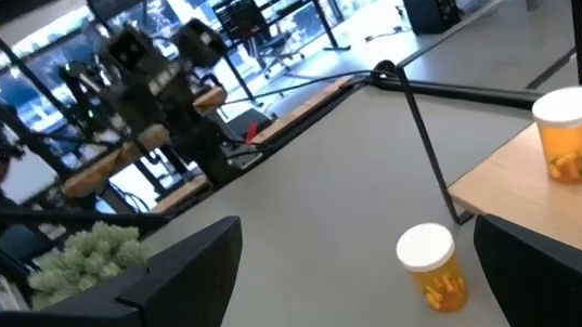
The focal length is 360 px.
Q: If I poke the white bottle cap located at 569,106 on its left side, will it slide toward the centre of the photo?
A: no
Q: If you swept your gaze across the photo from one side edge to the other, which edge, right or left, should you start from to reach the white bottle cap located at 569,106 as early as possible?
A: right
